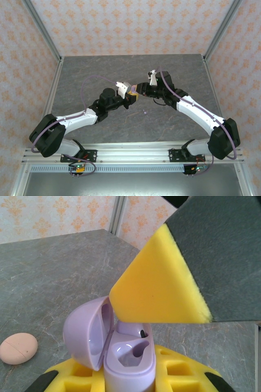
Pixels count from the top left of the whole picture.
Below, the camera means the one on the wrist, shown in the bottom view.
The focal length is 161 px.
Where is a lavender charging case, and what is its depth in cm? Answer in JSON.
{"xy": [130, 369], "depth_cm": 5.6}
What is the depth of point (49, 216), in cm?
51.8
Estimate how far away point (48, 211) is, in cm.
50.7
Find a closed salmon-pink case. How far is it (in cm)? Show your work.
Location: (18, 348)
Endpoints: (18, 333), (18, 363)
Apparent size = 363 - 333 = 30 px
True size ≈ 4.8 cm
Distance from the camera = focal length × true size / apparent size = 161 × 4.8 / 30 = 25.8 cm
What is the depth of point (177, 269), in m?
0.051
